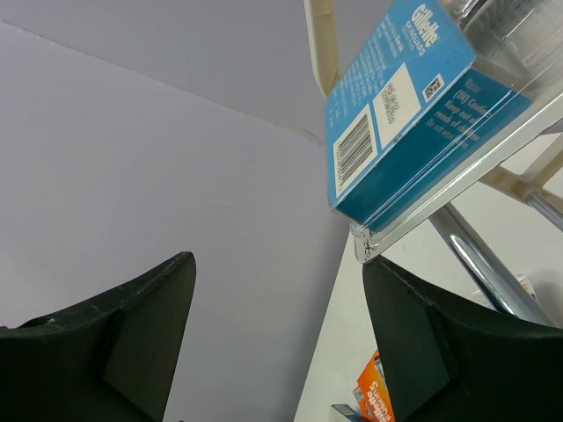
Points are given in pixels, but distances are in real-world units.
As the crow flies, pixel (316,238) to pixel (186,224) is 30.5cm.
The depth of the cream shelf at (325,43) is 16.0cm.
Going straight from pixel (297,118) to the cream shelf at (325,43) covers 62.4cm.
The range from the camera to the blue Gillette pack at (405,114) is 10.7cm.
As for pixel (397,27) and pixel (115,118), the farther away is pixel (115,118).
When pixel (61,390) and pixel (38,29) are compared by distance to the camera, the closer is pixel (61,390).
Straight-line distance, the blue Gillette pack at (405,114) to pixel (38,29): 76.4cm.
